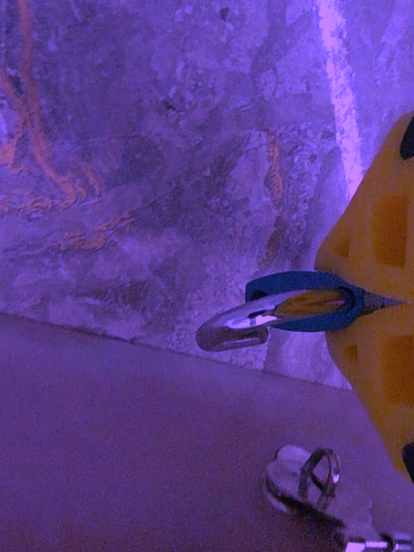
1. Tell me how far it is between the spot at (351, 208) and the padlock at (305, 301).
0.018 m
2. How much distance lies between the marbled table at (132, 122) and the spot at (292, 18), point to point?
0.044 m
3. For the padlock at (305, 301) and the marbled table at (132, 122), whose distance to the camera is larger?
The marbled table
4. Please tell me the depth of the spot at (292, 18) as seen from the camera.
0.108 m
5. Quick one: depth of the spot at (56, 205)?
0.106 m
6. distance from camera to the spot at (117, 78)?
0.101 m
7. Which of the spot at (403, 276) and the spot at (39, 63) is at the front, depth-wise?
The spot at (403, 276)
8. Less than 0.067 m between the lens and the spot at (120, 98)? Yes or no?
No
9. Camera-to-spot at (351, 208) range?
0.082 m
